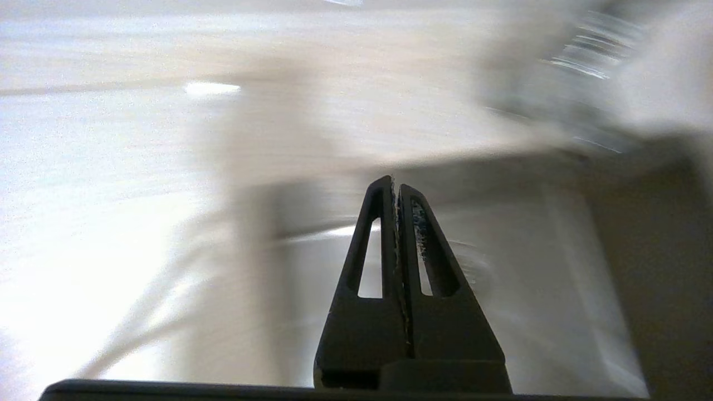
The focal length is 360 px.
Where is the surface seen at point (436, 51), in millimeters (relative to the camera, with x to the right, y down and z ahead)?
(74, -146, 339)

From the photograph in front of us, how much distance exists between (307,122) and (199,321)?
170 mm

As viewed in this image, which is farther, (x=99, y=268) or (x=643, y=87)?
(x=643, y=87)

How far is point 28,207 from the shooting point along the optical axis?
0.751 ft

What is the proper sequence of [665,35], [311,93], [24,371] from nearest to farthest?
[24,371] < [311,93] < [665,35]

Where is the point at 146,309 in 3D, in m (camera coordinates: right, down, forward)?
(-0.136, 0.066, 0.232)

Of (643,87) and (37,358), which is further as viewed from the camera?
(643,87)

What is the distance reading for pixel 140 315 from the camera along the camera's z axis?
9.05 inches

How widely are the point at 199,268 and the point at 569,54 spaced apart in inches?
16.48

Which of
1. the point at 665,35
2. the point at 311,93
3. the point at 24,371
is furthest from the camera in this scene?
the point at 665,35

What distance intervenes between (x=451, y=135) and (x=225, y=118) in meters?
0.198

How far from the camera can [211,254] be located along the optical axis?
0.252 m

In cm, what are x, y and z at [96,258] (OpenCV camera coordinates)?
(-17.0, 3.3, 23.2)

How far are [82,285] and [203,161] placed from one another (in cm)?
11.1

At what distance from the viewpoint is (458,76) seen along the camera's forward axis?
1.159ft

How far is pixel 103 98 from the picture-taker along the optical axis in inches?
10.20

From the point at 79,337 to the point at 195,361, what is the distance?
0.227 ft

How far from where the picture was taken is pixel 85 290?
8.88 inches

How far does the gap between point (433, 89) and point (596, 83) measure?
20.9 cm

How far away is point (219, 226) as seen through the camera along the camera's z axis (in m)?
0.258

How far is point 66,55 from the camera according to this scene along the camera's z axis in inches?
9.76

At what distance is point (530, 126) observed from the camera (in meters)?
0.366

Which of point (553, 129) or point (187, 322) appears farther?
point (553, 129)
